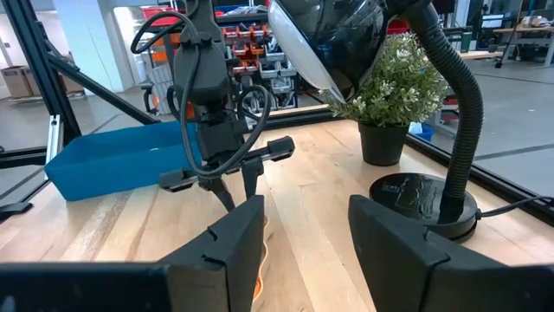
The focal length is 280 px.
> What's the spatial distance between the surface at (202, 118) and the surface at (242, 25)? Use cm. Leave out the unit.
209.4
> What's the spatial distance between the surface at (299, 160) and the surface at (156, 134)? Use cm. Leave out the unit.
32.6
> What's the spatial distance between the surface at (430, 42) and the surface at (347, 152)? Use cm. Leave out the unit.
32.0
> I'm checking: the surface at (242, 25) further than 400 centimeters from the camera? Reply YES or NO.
NO
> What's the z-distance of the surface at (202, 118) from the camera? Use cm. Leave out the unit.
35.9
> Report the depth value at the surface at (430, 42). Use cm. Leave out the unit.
25.4
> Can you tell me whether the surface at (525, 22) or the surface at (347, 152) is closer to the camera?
surface at (347, 152)
